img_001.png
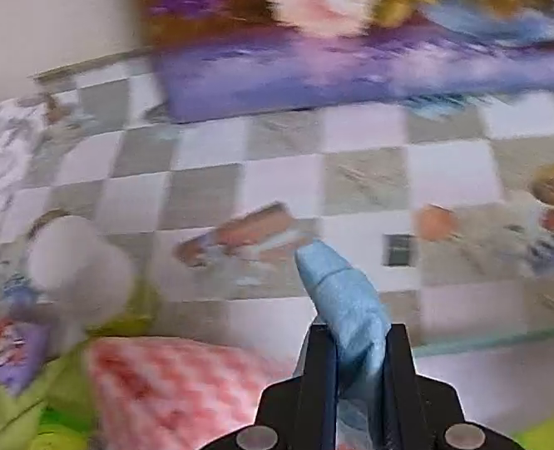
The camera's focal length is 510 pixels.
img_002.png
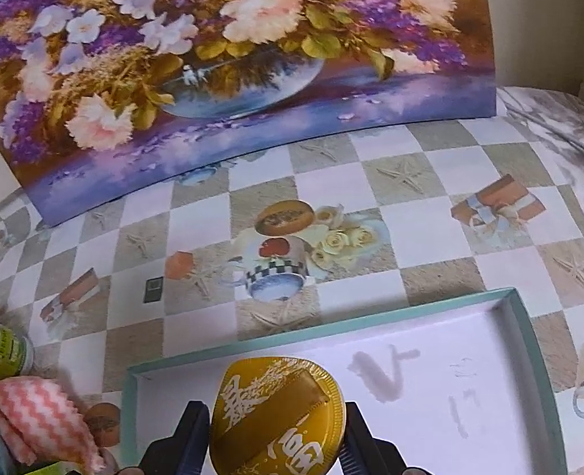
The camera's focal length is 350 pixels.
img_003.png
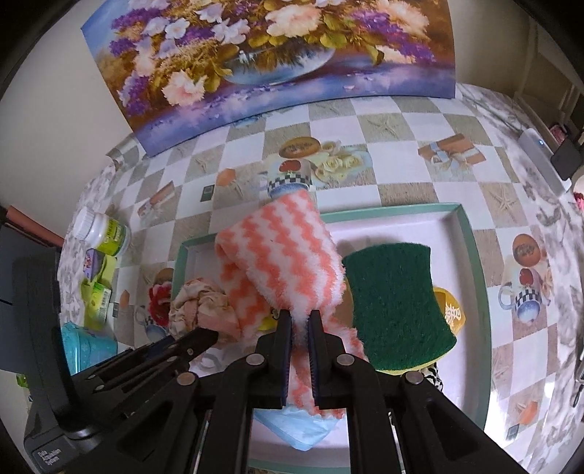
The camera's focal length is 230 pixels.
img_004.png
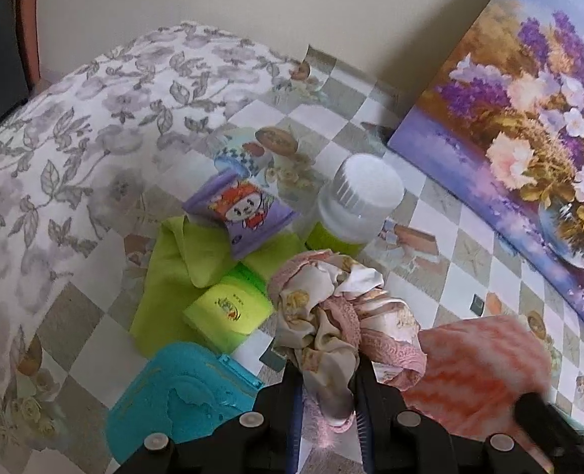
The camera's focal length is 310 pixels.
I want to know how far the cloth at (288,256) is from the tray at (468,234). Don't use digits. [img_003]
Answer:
Six inches.
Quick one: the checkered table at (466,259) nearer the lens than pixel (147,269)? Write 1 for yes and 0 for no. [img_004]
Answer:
0
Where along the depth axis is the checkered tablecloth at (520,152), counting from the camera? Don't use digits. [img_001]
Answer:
Fourteen inches.
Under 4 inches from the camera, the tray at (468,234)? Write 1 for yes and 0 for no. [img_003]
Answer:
0
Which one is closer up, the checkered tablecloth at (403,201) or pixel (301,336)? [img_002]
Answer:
Pixel (301,336).
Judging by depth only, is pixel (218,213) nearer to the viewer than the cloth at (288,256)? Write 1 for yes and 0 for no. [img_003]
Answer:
0
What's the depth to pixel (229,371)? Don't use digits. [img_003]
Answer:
Three inches.
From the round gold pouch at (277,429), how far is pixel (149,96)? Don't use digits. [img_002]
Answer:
Fourteen inches.
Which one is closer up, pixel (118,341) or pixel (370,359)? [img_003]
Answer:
Pixel (370,359).
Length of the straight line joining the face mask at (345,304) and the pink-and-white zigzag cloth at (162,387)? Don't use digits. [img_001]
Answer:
Eight inches.
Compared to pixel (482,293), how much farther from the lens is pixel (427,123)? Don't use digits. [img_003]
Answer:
Three inches.
